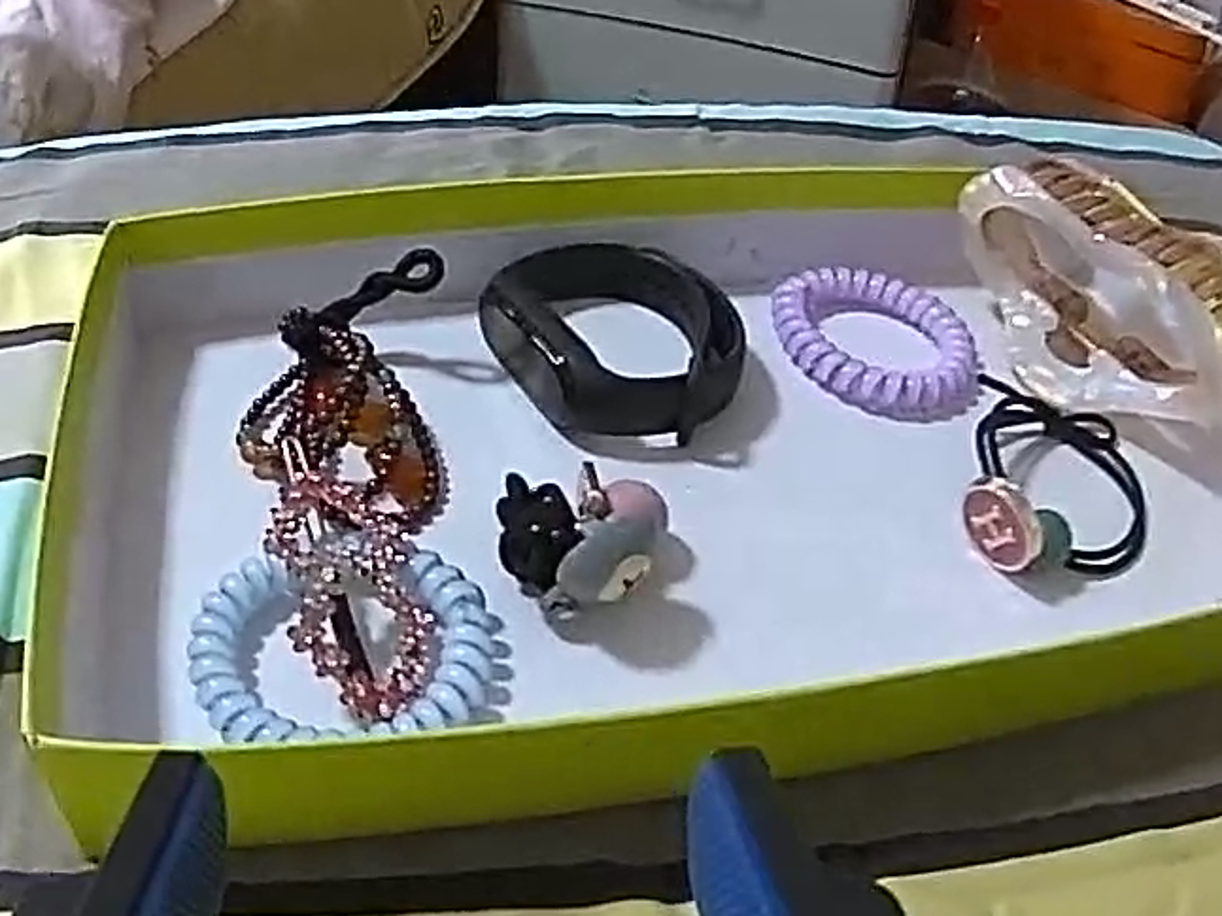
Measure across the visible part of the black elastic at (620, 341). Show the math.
Real size ≈ 5.9 cm
Opposite edges: (483, 332), (745, 351)
Apparent size = sqrt((745 - 483)^2 + (351 - 332)^2) = 263 px
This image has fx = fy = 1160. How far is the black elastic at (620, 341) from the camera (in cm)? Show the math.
Distance = focal length * real size / apparent size = 1160 * 5.9 / 263 = 26.0 cm
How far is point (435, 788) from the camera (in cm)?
17.2
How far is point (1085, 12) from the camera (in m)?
0.997
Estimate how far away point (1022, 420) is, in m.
0.252
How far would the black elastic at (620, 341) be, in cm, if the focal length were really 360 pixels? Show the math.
Distance = focal length * real size / apparent size = 360 * 5.9 / 263 = 8.1 cm
